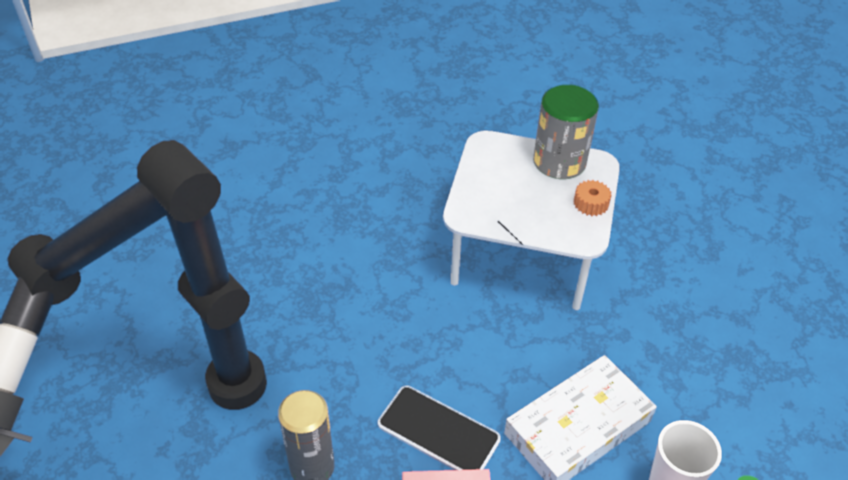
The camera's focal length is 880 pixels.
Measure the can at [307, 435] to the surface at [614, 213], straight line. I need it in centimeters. 62.3 centimetres
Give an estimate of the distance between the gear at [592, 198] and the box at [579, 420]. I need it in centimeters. 28.5 centimetres
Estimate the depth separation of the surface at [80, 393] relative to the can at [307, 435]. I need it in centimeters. 17.2 centimetres
